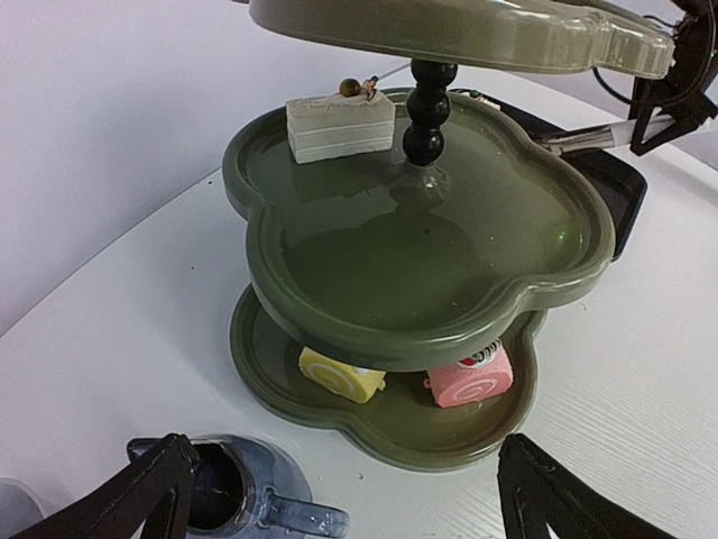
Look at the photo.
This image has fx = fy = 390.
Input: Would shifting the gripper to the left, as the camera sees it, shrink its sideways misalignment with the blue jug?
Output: Yes
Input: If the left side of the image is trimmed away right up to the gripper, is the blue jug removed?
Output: Yes
